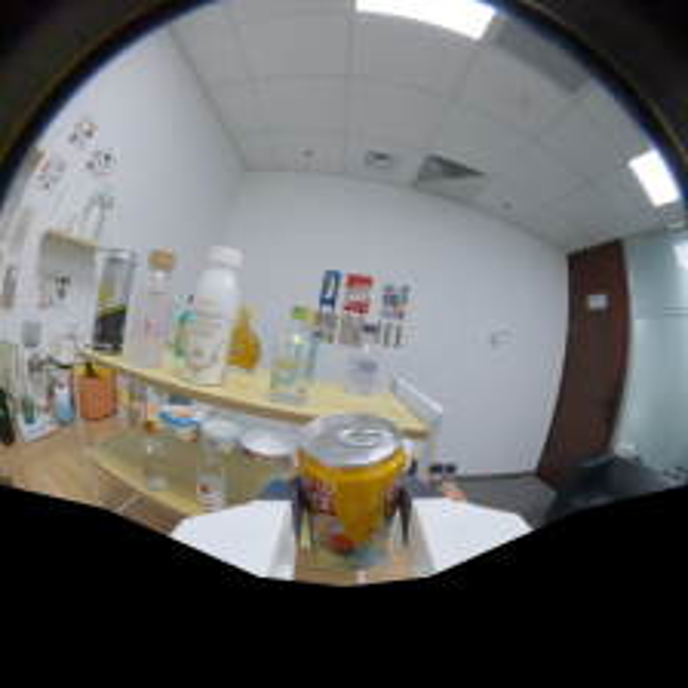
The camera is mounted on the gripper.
depth at pixel (188, 499) (m): 0.27
pixel (185, 327) depth from viewpoint (m): 0.36
pixel (505, 342) depth estimate (m): 2.12
